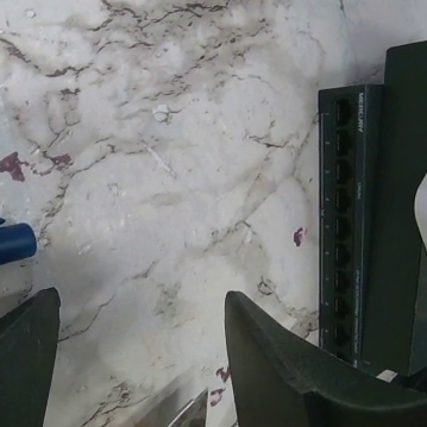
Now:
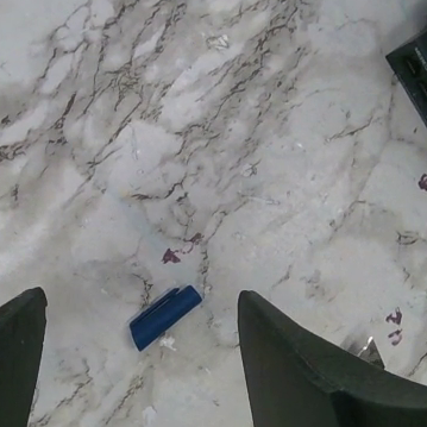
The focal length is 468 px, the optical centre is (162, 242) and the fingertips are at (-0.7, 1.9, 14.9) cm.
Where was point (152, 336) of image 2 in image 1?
out of view
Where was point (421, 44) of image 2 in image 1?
[367, 92]
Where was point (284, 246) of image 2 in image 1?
[159, 234]
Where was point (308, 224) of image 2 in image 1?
[193, 220]
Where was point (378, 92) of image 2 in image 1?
[302, 121]
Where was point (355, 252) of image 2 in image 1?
[220, 279]
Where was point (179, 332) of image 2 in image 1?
out of view
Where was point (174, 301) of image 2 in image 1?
out of view
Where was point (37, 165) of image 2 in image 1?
out of view
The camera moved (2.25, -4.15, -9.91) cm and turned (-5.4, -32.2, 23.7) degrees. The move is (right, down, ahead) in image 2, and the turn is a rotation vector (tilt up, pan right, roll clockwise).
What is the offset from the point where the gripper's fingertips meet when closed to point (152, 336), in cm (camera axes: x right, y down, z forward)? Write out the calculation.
In image 1: out of view, so can't triangulate
Depth ≈ 24.1 cm
Right of the camera = (x - centre x) · depth / focal length = (152 - 162) · 24.1 / 468 = -0.5 cm
Down from the camera = (y - centre y) · depth / focal length = (336 - 242) · 24.1 / 468 = 4.8 cm
From the fingertips = (right, down, depth) - fingertips = (-0.5, 4.8, 24.1) - (-0.7, 1.9, 14.9) = (0.2, 2.9, 9.2) cm
Between the fingers? no
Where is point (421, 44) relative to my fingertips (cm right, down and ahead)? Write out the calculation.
In image 1: (367, 92)
Lens distortion: small
Corrected for the turn = (367, 92) rotated by (5.4, 32.2, -23.7) degrees = (695, -248)
Shift in y = -248 - 44 = -292 px
Pixels from centre = -248 - 242 = -490 px
Depth = (focal length · move down - pixels from centre · move ahead) / shift = (468 · (-4.15) - (-490) · (-9.91)) / (-292) = (-1942.2 - 4855.9) / (-292) = -6798.1 / (-292) = 23.3 cm
Right of the camera ≈ 13.1 cm
Down from the camera ≈ -10.0 cm
From the fingertips = (right, down, depth) - fingertips = (13.1, -10.0, 23.3) - (-0.7, 1.9, 14.9) = (13.8, -11.9, 8.4) cm
Between the fingers? no
